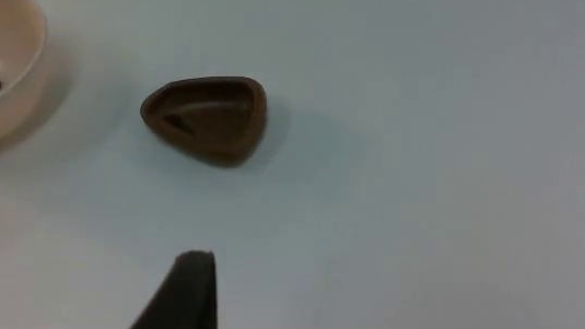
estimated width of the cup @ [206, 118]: 9.1 cm
